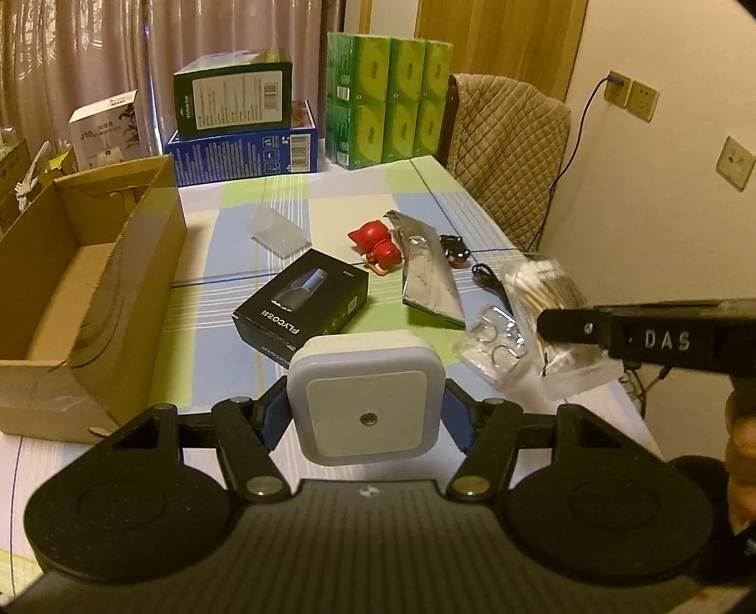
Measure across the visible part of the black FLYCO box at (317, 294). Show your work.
True size ~ 13.7 cm
Endpoints: (253, 347), (354, 266)
Size in pixels = sqrt((354 - 253)**2 + (347 - 266)**2) = 129 px
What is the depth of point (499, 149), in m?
0.823
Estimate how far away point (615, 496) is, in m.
0.046
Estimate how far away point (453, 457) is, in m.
0.279
